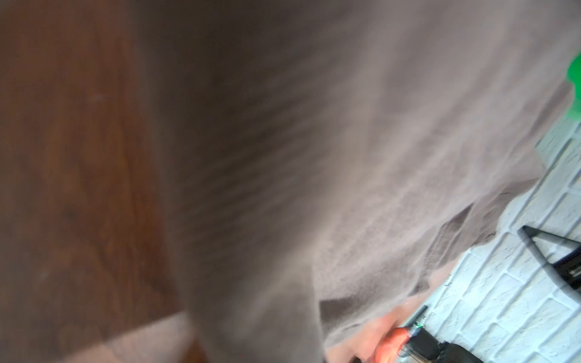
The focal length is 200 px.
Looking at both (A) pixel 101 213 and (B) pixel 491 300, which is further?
(B) pixel 491 300

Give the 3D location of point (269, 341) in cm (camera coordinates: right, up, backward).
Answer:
(-0.8, -6.6, -9.2)

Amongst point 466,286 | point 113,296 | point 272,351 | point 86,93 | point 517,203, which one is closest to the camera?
point 86,93

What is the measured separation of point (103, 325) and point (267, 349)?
0.064 metres

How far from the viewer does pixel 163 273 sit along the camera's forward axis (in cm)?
6.8

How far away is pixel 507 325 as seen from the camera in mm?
698

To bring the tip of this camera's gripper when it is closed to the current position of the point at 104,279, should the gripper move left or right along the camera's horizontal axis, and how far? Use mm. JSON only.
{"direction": "left", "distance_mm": 52}

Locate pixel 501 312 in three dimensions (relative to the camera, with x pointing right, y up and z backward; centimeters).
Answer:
(74.8, -41.4, -70.5)

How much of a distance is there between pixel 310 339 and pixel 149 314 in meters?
0.056

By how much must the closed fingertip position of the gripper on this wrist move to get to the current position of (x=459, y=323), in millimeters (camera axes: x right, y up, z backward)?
(669, -449, -687)

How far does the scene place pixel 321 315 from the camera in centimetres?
14.7

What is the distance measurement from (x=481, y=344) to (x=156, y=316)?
3.653 feet

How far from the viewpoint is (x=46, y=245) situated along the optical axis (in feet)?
0.153

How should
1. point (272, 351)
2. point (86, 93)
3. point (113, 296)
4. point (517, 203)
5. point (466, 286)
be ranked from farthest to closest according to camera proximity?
point (466, 286) > point (517, 203) > point (272, 351) > point (113, 296) > point (86, 93)

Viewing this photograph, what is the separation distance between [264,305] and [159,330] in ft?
0.130

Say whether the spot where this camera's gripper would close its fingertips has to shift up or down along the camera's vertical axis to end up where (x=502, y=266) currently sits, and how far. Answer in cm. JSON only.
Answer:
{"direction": "down", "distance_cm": 20.8}

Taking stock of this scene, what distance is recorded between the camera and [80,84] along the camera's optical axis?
0.131ft

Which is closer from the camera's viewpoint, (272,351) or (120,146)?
(120,146)

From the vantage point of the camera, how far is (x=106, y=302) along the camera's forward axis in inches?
2.39

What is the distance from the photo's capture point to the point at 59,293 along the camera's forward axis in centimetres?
5.2

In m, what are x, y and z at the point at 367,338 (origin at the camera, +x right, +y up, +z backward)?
(0.119, -0.212, -0.301)

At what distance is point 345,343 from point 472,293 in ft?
2.814

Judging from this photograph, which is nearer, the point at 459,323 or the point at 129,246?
the point at 129,246

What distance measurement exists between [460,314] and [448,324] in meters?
0.069

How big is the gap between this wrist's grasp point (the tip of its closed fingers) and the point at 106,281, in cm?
6.8

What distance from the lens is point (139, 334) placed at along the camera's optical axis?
7.2 centimetres

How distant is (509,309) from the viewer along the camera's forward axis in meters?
0.692
